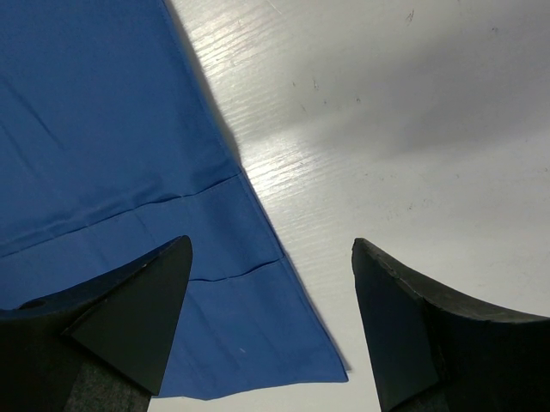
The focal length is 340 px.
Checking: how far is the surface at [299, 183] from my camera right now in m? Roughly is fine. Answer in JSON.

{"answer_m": 0.20}

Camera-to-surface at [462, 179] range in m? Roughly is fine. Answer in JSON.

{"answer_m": 0.18}

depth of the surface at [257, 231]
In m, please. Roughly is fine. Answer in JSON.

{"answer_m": 0.22}

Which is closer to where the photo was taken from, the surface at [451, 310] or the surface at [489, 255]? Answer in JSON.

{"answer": "surface at [451, 310]"}

